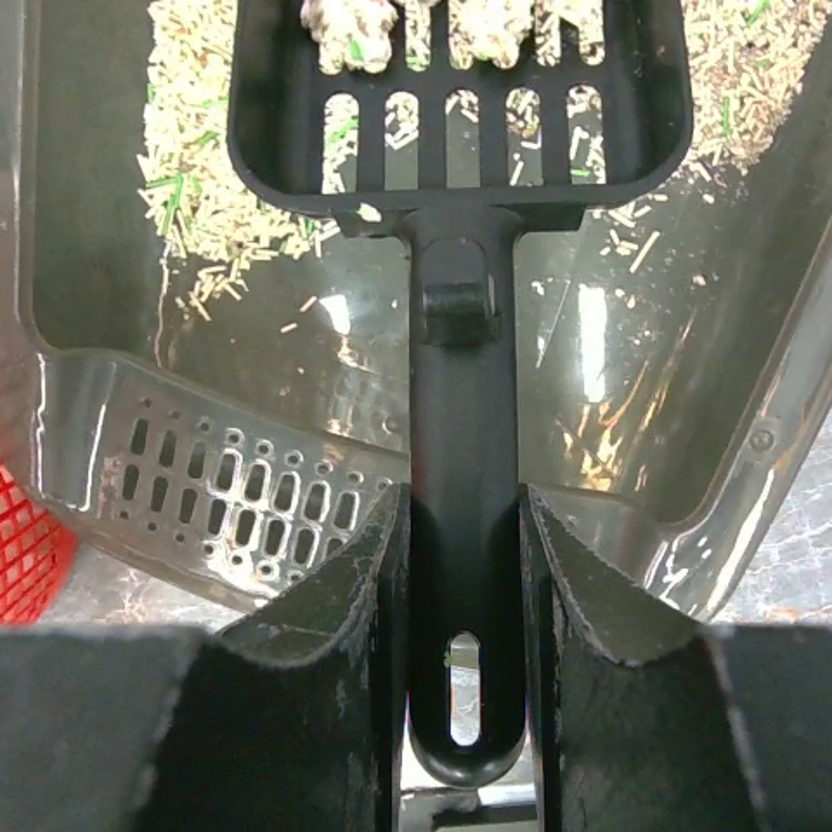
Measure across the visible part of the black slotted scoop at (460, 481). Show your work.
Real size: about 15.3 cm
Edges: (460, 70), (460, 784)
Size in pixels = 784 - 70 = 714 px
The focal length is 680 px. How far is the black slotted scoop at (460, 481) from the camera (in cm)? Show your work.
Distance from the camera = focal length * real size / size in pixels = 680 * 15.3 / 714 = 14.6 cm
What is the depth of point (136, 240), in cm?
26.2
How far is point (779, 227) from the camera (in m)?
0.235
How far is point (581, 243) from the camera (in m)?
0.256
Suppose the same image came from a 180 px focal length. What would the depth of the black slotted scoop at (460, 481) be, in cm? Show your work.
Distance from the camera = focal length * real size / size in pixels = 180 * 15.3 / 714 = 3.9 cm
